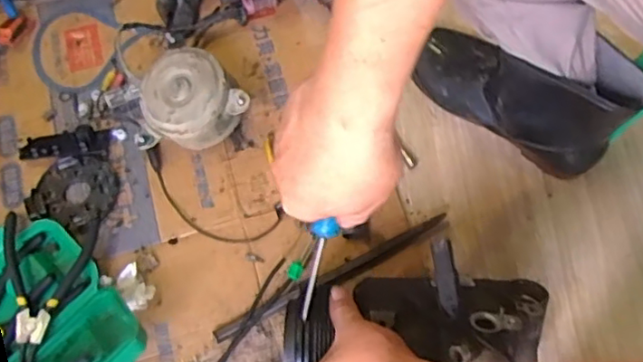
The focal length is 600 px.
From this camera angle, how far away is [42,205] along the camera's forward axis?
0.657 m

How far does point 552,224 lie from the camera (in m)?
0.665

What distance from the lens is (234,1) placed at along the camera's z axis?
0.736 meters

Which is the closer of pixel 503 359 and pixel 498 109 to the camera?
pixel 503 359

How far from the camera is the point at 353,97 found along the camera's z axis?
309 millimetres

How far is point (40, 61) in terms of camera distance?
0.735m

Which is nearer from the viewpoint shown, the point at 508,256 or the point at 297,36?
the point at 508,256

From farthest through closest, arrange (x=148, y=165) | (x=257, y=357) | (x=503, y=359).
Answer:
(x=148, y=165), (x=257, y=357), (x=503, y=359)

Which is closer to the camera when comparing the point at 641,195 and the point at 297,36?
the point at 641,195

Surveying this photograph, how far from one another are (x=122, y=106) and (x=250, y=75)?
0.154 meters

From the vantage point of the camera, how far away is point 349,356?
0.436 m

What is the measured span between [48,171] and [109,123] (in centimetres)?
8.6

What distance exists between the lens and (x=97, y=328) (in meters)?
0.592

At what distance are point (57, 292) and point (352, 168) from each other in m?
0.402

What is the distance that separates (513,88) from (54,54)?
0.543 m

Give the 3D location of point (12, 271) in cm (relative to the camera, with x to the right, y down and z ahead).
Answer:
(-31.6, 9.2, 61.6)

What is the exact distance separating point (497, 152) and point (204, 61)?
34.5 cm

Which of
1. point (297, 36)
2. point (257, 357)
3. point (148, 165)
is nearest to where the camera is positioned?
point (257, 357)

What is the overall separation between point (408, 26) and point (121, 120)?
0.499 m

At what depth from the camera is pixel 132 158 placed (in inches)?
27.25

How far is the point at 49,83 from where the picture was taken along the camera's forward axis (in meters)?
0.724

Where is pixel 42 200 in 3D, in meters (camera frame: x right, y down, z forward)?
(-0.306, 0.021, 0.660)

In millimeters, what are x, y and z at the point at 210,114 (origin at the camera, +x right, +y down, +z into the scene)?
(-117, -70, 634)
